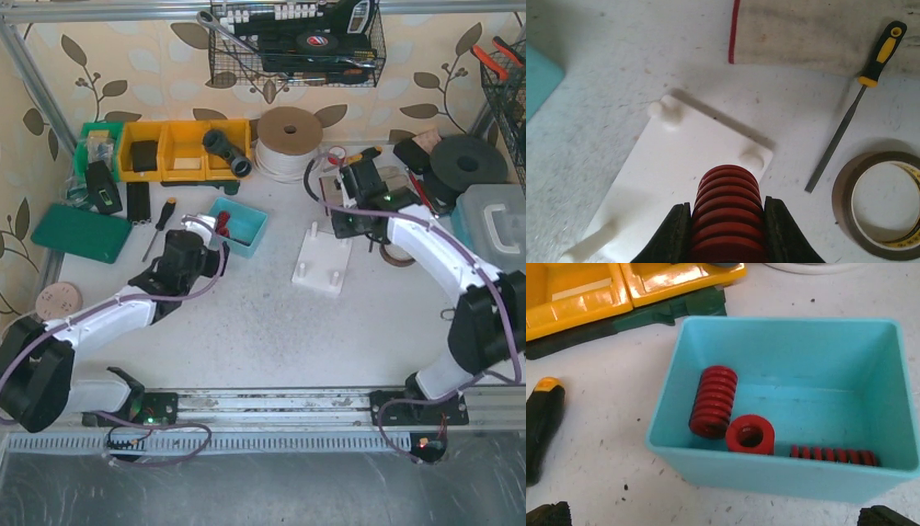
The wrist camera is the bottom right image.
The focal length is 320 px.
Question: Would you say the teal bin at 775,473 is wider than 2.3in?
A) Yes
B) No
Answer: A

Question: Camera-wise, the teal bin at 775,473 or the screwdriver at 533,432, which is closer?
A) the teal bin
B) the screwdriver
Answer: A

Question: Estimate the real-world distance between the teal bin at 775,473 and the screwdriver at 533,432.
A) 69.4in
B) 33.4in
C) 7.7in
D) 16.1in
Answer: C

